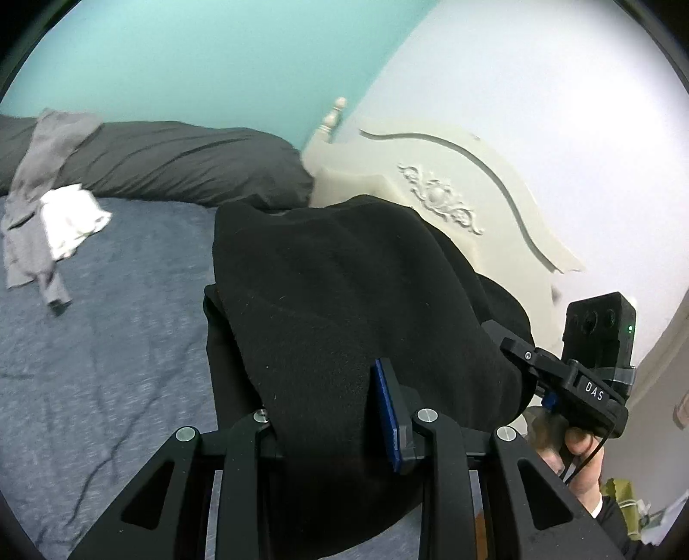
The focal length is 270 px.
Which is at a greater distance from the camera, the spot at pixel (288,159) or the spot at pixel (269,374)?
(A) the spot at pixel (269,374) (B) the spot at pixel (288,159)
(B)

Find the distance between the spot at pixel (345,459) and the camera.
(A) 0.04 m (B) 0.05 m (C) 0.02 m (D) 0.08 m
(D)

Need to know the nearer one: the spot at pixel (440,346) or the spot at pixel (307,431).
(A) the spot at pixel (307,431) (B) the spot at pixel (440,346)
(A)

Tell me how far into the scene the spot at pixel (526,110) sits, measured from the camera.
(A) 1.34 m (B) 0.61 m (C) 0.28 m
(B)

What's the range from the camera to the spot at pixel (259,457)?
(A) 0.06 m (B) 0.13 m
(A)

